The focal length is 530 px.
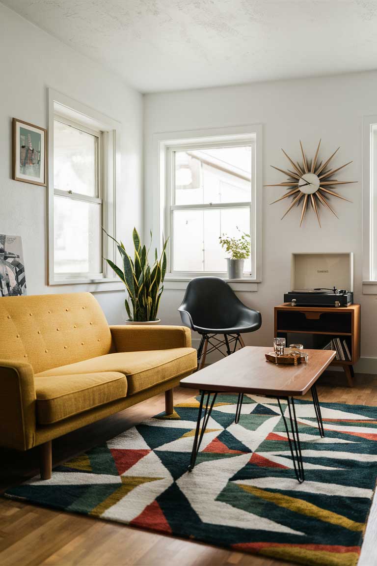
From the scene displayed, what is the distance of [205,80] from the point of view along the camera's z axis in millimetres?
4992

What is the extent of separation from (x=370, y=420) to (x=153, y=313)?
2.10 m

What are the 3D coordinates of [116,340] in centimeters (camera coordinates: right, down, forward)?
(-51, 40, 373)

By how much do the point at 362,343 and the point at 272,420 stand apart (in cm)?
183

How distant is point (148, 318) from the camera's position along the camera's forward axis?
185 inches

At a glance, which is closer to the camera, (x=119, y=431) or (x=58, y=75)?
(x=119, y=431)

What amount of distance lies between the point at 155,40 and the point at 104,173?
1287 mm

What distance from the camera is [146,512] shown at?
2.05 meters

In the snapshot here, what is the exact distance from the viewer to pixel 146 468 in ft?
8.23

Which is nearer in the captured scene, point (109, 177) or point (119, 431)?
point (119, 431)

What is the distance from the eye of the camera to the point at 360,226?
15.7 ft

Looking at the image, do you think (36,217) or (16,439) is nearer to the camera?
(16,439)

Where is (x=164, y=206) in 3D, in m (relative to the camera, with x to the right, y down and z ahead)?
(-0.25, -0.79, 5.56)

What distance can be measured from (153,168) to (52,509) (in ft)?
12.9

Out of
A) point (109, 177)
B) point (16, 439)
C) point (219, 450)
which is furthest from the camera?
point (109, 177)

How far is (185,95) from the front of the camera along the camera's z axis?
5301 millimetres

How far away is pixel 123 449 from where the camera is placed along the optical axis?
109 inches

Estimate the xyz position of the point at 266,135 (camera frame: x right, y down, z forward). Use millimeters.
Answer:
(735, -1389, 5051)

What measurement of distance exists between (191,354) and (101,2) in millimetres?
2390

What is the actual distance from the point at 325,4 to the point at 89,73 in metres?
1.98

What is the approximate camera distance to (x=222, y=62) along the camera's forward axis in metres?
4.55

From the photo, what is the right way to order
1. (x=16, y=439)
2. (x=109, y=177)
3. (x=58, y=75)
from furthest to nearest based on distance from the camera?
(x=109, y=177) > (x=58, y=75) > (x=16, y=439)

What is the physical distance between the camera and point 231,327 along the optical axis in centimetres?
474
